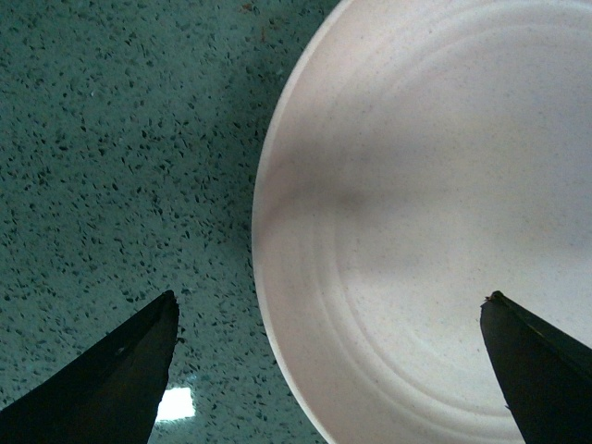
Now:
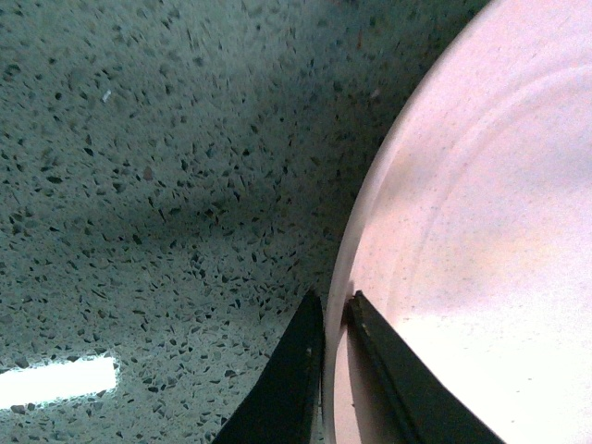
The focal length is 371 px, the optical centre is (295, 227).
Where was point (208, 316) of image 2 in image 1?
[164, 247]
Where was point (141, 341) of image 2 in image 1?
[117, 266]
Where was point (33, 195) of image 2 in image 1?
[47, 162]
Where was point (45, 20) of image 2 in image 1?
[54, 50]
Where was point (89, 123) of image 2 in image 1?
[80, 112]
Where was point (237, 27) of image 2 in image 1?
[173, 38]
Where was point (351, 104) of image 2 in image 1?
[261, 81]
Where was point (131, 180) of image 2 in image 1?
[108, 148]
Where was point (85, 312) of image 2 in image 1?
[80, 243]
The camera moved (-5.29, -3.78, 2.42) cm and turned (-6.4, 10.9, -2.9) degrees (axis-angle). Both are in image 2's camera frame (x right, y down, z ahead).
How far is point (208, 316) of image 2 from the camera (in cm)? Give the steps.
In image 1: (164, 247)
Lens distortion: small
Without the rotation = (164, 247) rotated by (6.4, -10.9, 2.9) degrees = (78, 196)
Parallax in x = 78 - 208 = -130 px
Pixels from centre = 78 - 295 = -217 px
Depth = (focal length · move right - pixels from centre · move ahead) / parallax = (371 · (-5.29) - (-217) · 2.42) / (-130) = (-1962.59 - (-525.14)) / (-130) = -1437.45 / (-130) = 11.1 cm
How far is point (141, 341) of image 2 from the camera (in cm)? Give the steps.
In image 1: (117, 266)
Lens distortion: small
Without the rotation = (117, 266) rotated by (6.4, -10.9, 2.9) degrees = (20, 214)
Parallax in y = 214 - 341 = -127 px
Pixels from centre = 214 - 227 = -13 px
Depth = (focal length · move down - pixels from centre · move ahead) / parallax = (371 · (-3.78) - (-13) · 2.42) / (-127) = (-1402.38 - (-31.46)) / (-127) = -1370.92 / (-127) = 10.8 cm
